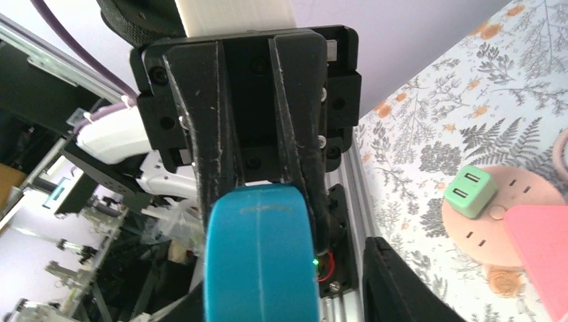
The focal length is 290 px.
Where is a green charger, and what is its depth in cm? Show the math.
Position in the image: (470, 191)
Opposite edges: (454, 178), (487, 203)
Size in pixels = √((487 - 454)² + (203 - 178)²) = 41 px
True size ≈ 3.8 cm
Depth = focal length × true size / size in pixels = 290 × 3.8 / 41 = 26.9 cm
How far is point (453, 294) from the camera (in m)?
0.31
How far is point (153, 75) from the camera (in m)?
0.12
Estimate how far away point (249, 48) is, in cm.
10.3
